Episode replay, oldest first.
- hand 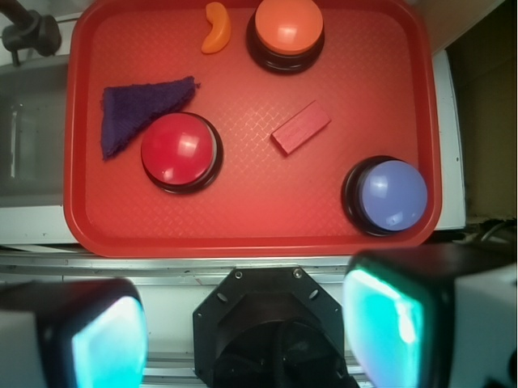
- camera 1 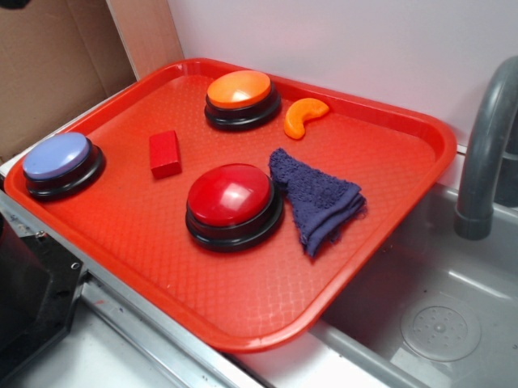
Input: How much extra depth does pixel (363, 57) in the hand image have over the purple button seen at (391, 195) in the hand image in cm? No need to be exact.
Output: Around 4 cm, I think.
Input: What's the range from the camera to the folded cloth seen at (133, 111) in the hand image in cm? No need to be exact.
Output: Its depth is about 28 cm.
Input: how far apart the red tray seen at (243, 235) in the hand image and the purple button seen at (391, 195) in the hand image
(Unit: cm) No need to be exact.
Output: Best guess: 15 cm.
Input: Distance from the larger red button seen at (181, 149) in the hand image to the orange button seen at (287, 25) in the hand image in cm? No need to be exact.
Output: Looks like 16 cm.
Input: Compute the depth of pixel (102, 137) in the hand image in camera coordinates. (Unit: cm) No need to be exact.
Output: The camera is 28 cm from pixel (102, 137) in the hand image.
